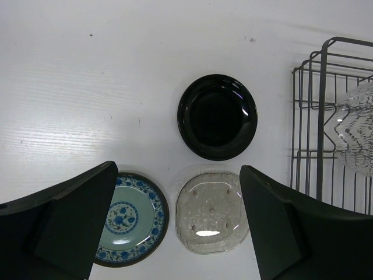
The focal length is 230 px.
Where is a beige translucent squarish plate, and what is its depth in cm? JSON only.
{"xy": [213, 213], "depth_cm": 41.4}
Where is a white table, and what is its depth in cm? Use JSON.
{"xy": [70, 87], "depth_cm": 34.8}
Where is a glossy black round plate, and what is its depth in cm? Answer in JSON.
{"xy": [217, 117], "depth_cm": 40.9}
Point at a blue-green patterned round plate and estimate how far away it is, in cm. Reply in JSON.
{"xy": [131, 219], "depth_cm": 37.4}
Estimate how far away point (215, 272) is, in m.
0.418
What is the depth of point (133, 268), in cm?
37.8
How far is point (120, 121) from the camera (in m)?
0.368
